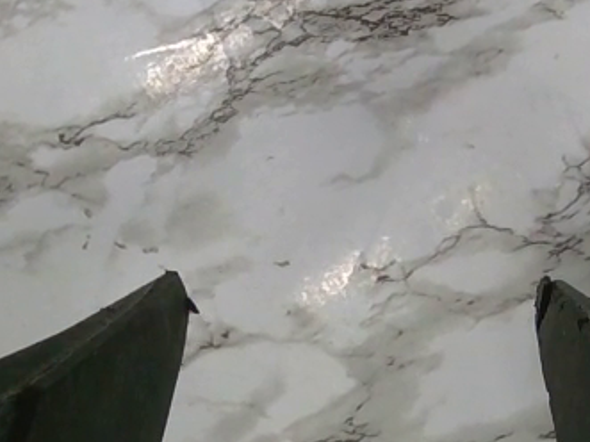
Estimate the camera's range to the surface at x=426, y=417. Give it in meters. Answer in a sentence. I'd estimate 0.31 meters.
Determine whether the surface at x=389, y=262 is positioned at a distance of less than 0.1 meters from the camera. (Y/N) N
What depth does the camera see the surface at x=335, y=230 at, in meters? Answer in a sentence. That's 0.29 meters.
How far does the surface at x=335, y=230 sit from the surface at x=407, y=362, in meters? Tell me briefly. Close to 0.07 meters.
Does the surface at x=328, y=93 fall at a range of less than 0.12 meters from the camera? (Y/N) N
